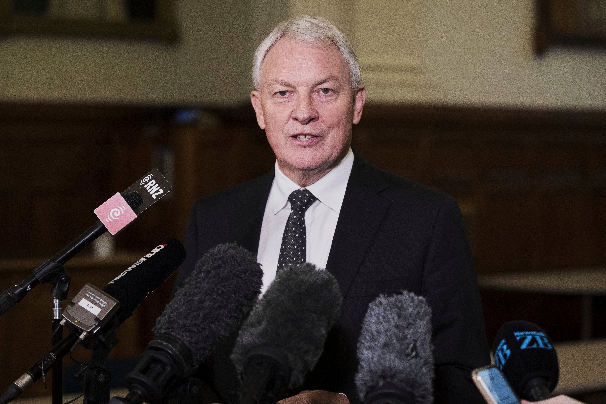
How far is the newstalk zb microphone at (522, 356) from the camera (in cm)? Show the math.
Edge pixels: (526, 321), (527, 400)
Real size across the line of sight ≈ 10.6 cm
Size in pixels = √((527 - 526)² + (400 - 321)²) = 79 px
Focal length ≈ 2090 px
Depth = focal length × real size / size in pixels = 2090 × 10.6 / 79 = 280.4 cm
